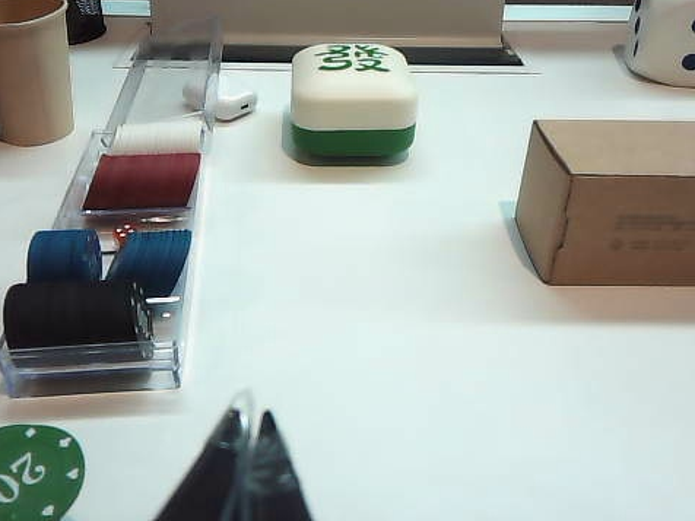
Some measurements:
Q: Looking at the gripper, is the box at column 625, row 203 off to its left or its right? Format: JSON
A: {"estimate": "right"}
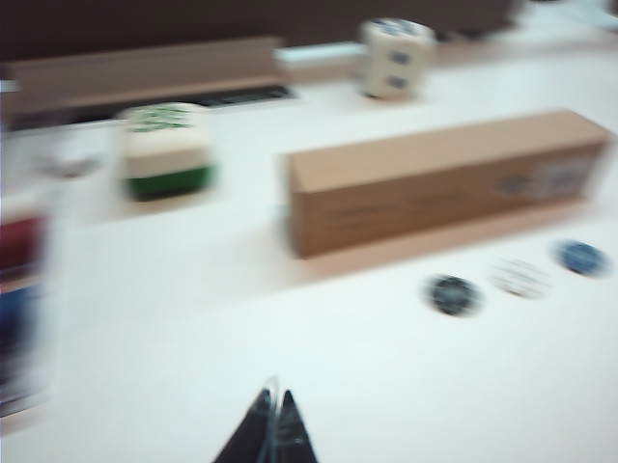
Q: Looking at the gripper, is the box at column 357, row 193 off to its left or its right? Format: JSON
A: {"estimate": "right"}
